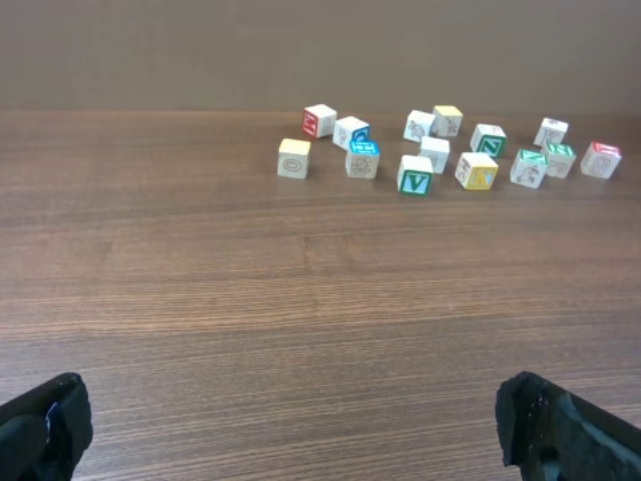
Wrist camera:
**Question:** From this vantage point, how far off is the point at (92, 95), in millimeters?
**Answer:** Approximately 551 millimeters.

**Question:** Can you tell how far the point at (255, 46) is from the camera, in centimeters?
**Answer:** It's about 55 centimeters away.

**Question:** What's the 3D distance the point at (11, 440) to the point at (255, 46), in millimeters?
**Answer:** Just about 560 millimeters.

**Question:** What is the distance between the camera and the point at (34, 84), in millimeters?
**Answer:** Roughly 530 millimeters from the viewpoint.

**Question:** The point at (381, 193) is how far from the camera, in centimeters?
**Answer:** The camera is 45 centimeters from the point at (381, 193).

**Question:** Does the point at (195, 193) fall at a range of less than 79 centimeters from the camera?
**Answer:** yes

